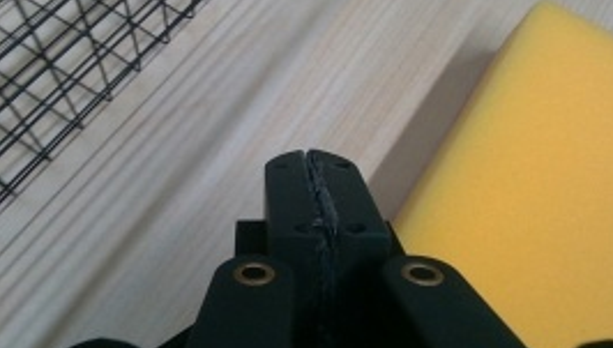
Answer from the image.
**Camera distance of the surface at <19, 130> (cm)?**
Somewhere near 14.3 centimetres.

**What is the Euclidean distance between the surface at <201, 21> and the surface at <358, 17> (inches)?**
2.2 inches

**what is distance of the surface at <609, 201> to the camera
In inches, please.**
The camera is 5.1 inches from the surface at <609, 201>.

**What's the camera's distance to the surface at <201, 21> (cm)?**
Looks like 16.8 centimetres.

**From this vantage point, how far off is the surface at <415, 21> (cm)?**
Around 18.1 centimetres.

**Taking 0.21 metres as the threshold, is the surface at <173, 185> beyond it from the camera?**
no

